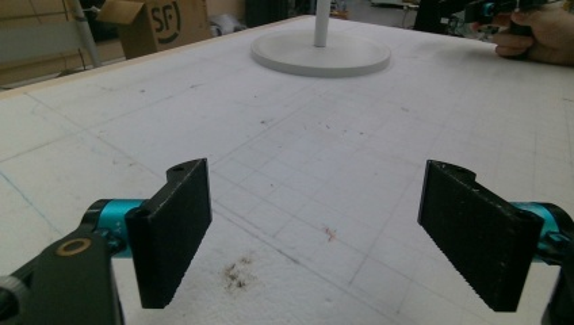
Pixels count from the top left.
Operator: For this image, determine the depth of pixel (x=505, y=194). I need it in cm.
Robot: It's 20.1 cm away.
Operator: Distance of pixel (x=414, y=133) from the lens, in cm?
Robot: That's 26.3 cm.
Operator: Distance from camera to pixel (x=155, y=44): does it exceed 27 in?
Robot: Yep.
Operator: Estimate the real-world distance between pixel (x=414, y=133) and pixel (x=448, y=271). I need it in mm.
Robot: Somewhere around 143 mm.
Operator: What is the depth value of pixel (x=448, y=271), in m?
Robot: Depth: 0.151 m.
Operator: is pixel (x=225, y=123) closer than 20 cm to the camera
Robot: Nope.
